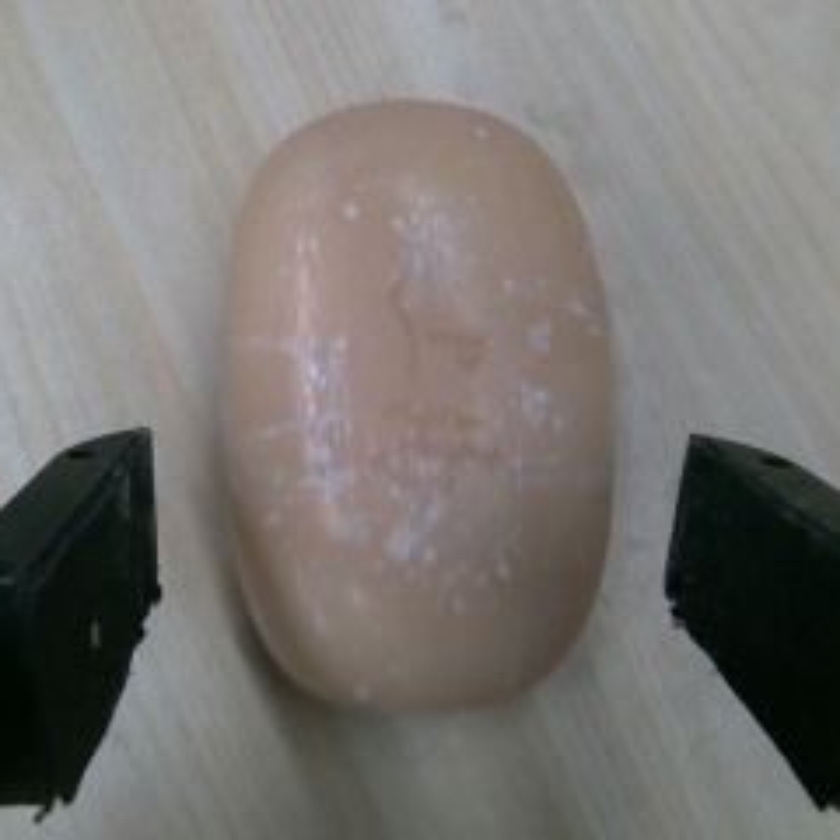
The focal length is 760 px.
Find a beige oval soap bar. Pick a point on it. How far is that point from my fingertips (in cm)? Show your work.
Where the fingertips would meet: pixel (398, 463), depth ≈ 11.2 cm
Beige oval soap bar: pixel (418, 376), depth ≈ 10.6 cm
Ahead = object depth - fingertip depth = 10.6 - 11.2 = -0.6 cm
Right of the fingertips ≈ 0.2 cm
Down from the fingertips ≈ -1.3 cm
Total distance = √(ahead² + right² + down²) = √((-0.6)² + 0.2² + (-1.3)²) = 1.4 cm
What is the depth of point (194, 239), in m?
0.13
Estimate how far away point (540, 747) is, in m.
0.13
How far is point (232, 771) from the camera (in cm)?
12.7
